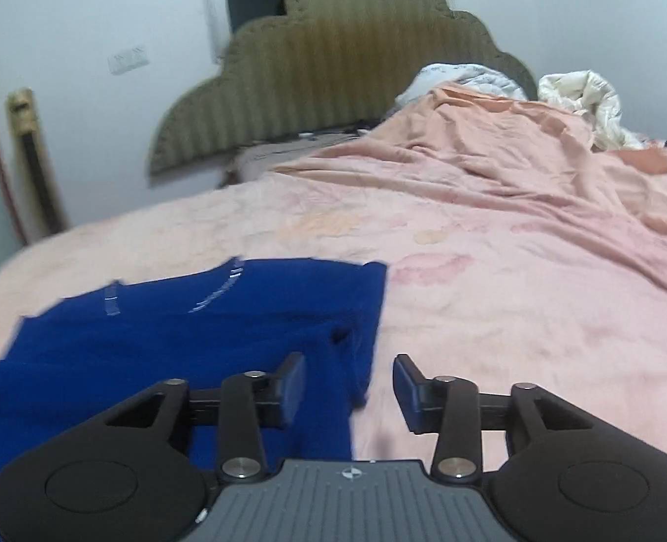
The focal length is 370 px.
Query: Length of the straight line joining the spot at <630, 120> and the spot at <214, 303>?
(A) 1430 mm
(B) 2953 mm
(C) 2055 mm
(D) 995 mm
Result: C
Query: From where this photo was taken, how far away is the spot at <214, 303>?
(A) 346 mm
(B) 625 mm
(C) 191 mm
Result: A
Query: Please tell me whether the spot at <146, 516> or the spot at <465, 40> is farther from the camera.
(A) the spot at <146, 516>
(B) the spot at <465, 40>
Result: B
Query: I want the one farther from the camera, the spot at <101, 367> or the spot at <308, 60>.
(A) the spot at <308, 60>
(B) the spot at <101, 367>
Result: A
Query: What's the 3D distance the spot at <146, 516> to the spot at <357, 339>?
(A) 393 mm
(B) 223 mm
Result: B
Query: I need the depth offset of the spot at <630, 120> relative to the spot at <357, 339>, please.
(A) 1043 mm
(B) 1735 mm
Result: A
